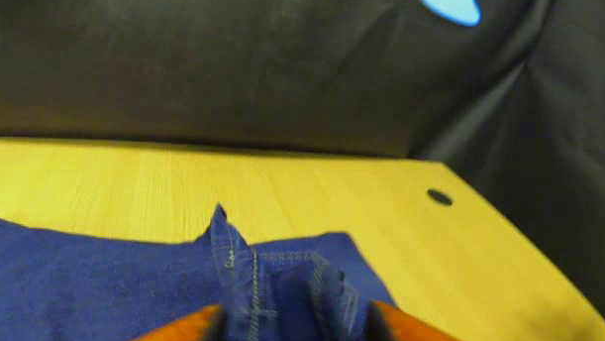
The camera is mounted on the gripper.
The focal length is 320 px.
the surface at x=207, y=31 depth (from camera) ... 0.363 meters
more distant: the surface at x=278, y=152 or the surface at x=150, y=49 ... The surface at x=278, y=152
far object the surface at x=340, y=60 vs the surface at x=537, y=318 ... The surface at x=340, y=60
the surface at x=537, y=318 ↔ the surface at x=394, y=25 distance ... 0.535 meters
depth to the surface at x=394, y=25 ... 0.444 meters
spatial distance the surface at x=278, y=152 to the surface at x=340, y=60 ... 0.195 meters
